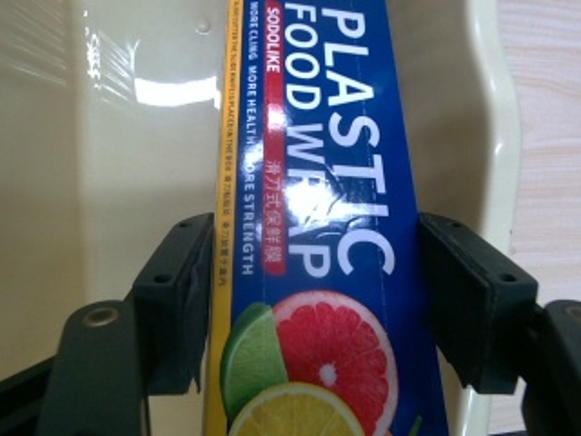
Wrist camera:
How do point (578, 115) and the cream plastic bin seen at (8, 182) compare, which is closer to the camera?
the cream plastic bin seen at (8, 182)
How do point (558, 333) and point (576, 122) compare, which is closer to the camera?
point (558, 333)
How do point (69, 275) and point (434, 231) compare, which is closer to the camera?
point (434, 231)
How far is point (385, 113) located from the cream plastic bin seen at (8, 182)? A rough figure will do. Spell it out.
fourteen centimetres
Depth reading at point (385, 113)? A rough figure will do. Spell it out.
eleven centimetres
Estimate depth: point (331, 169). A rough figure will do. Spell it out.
ten centimetres
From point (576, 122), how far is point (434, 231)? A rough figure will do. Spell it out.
twenty-six centimetres
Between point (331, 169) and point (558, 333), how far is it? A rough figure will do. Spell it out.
six centimetres
